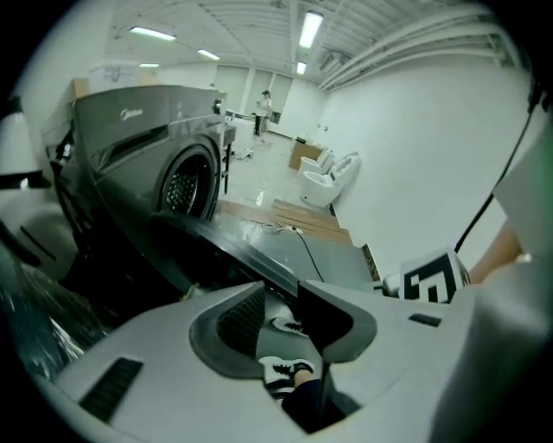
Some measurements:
When pixel (231, 118) and pixel (348, 271) are compared by distance to the camera, the closer is pixel (348, 271).
Between pixel (382, 260) and pixel (282, 162), the one that lies farther from the camera is pixel (282, 162).
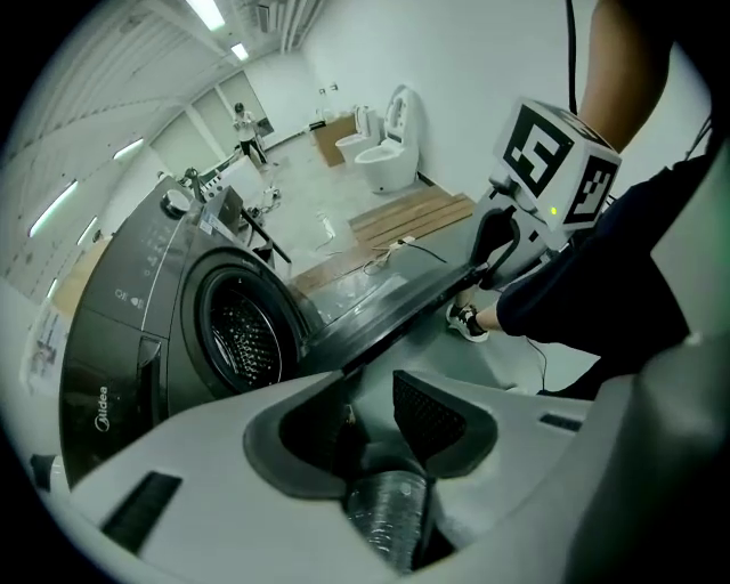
When pixel (403, 254) and pixel (334, 185) are compared by distance to the camera, the closer is pixel (403, 254).
Between pixel (451, 187) and pixel (236, 217), the one that lies farther from the camera is pixel (451, 187).
